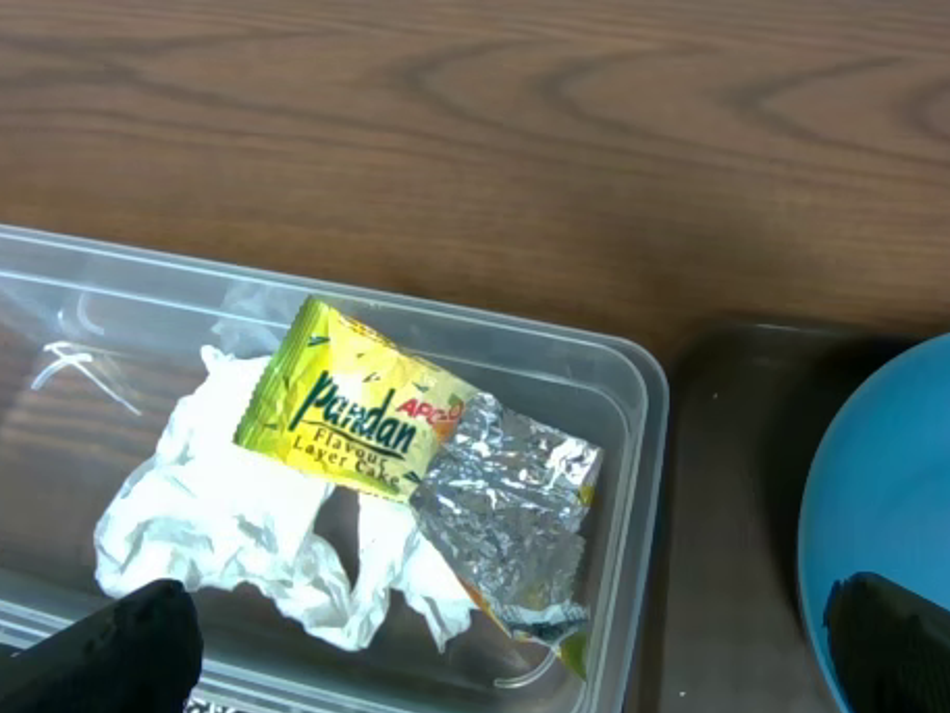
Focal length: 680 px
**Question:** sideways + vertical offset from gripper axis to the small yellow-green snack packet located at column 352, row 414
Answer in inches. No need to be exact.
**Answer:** left 2 in, down 2 in

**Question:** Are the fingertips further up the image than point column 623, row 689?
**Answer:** yes

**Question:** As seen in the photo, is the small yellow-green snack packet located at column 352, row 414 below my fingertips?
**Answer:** no

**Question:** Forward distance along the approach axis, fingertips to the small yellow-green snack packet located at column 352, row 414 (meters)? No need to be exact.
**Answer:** 0.14 m

